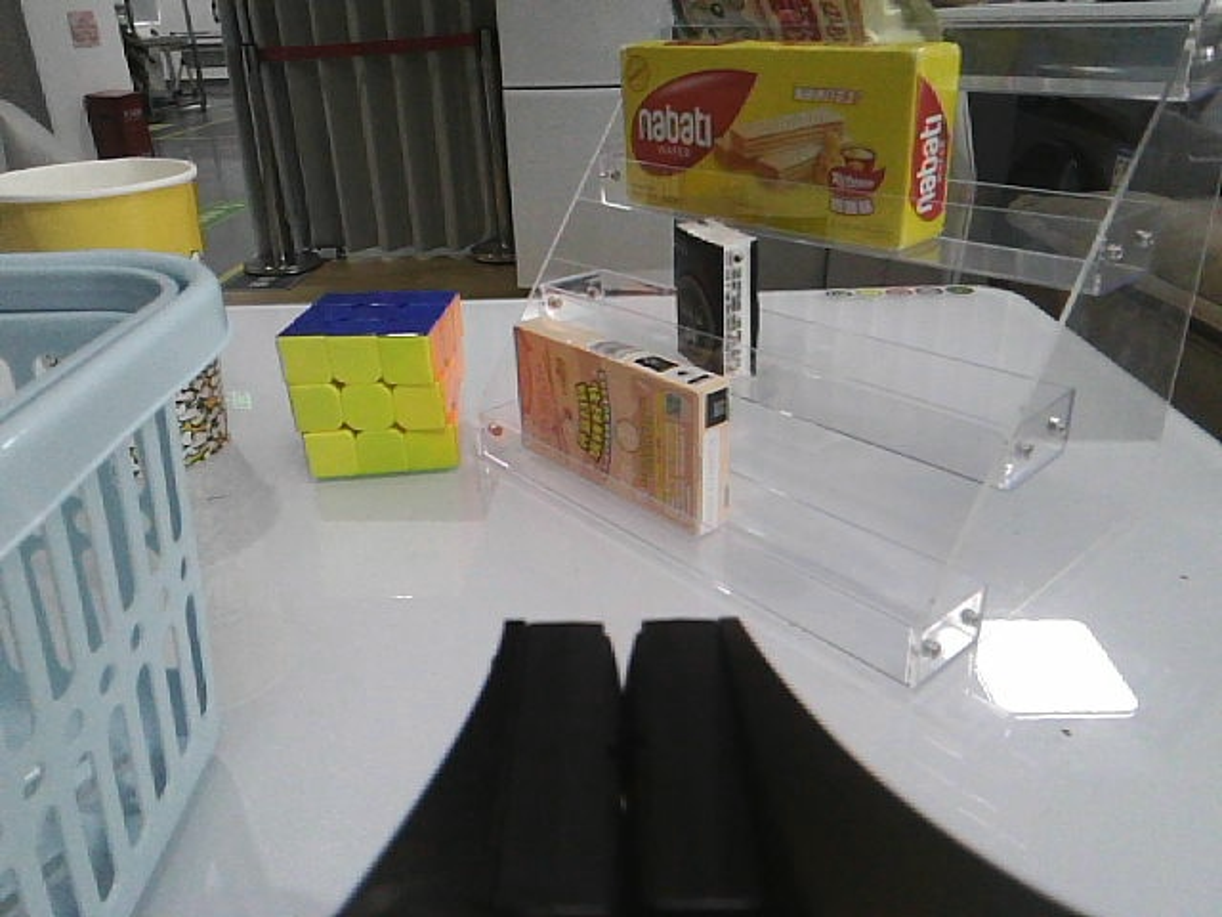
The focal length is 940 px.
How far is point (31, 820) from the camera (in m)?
0.23
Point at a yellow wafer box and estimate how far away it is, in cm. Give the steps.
Location: (795, 136)
Opposite edges: (789, 227), (791, 44)
Size in the image = √((791 − 789)² + (227 − 44)²) = 183 px
Actual size ≈ 8.9 cm
Depth = focal length × actual size / size in the image = 940 × 8.9 / 183 = 45.7 cm
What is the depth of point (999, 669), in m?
0.40
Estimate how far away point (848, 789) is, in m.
0.08
